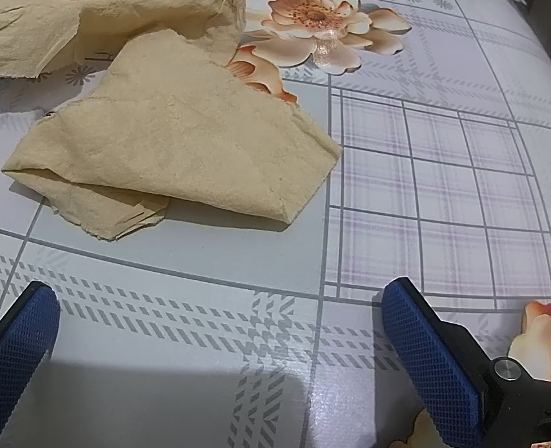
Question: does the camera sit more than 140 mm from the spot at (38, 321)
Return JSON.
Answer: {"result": false}

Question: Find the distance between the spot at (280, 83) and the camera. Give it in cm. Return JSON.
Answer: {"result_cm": 16.5}

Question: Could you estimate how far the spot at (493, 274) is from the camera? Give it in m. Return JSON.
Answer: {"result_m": 0.129}

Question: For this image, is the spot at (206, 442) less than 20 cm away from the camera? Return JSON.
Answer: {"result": true}

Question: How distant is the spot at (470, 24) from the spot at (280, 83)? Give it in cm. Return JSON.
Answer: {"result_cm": 15.6}

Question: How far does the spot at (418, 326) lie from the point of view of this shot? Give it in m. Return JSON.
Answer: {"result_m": 0.095}

